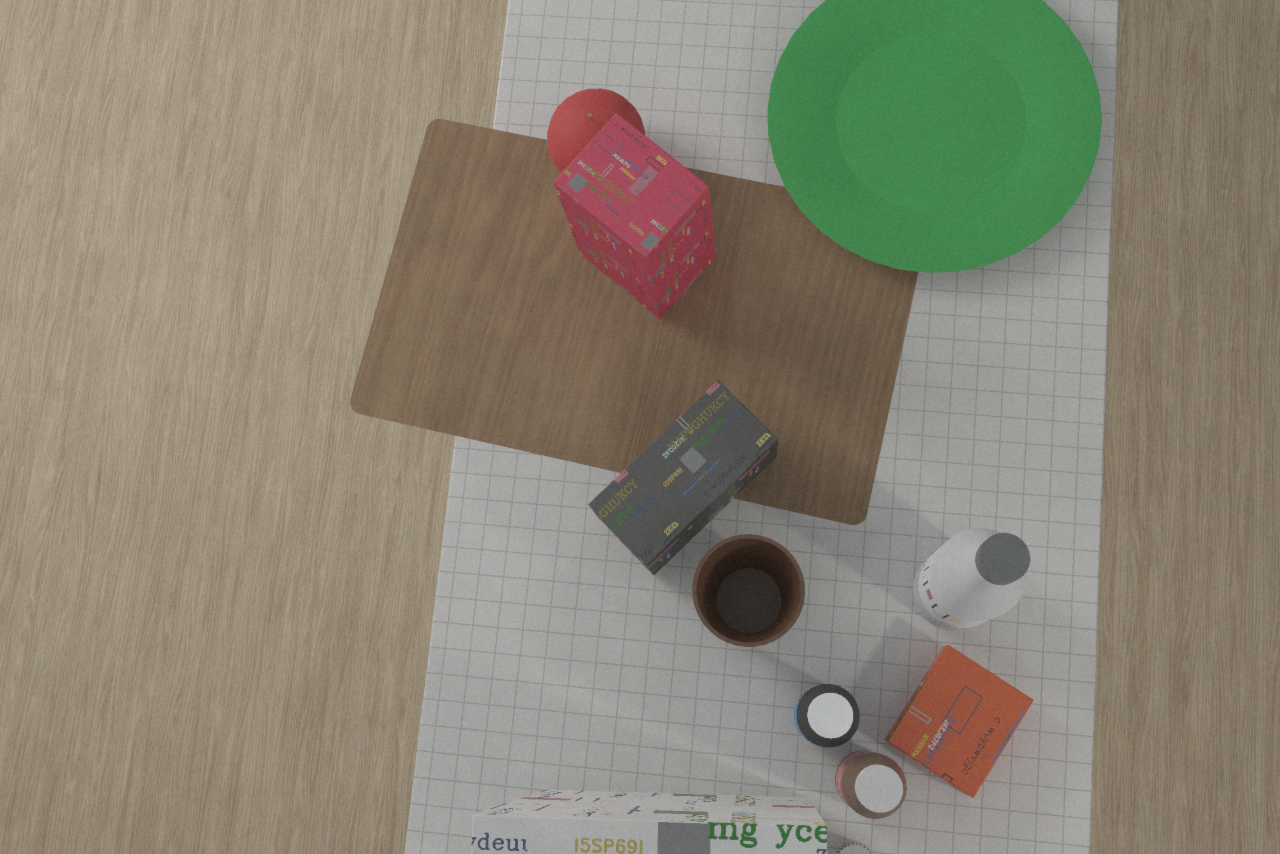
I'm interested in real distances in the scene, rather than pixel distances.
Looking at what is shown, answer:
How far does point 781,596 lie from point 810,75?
1.378 ft

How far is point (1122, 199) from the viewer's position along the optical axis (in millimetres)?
1756

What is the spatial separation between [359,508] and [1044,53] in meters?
0.98

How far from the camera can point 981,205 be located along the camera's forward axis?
1.14m

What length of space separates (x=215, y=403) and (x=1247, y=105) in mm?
1322

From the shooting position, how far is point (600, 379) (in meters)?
1.14

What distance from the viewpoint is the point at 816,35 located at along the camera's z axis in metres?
1.17

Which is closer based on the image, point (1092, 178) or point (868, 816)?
point (868, 816)

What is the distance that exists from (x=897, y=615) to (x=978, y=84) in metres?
0.43

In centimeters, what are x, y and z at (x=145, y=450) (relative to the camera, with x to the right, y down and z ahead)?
(-61.3, 2.9, 178.9)

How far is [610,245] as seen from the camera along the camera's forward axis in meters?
1.05

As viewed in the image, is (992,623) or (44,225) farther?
(44,225)

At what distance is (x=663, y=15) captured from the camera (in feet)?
3.94

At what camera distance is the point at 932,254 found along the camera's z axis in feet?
3.70

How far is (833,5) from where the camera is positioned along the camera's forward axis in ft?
3.85

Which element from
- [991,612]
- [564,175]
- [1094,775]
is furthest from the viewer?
[1094,775]

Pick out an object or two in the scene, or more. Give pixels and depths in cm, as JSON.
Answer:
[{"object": "bottle", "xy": [827, 715], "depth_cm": 97.0}]

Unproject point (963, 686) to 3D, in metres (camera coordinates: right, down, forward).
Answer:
(0.234, 0.188, 1.046)
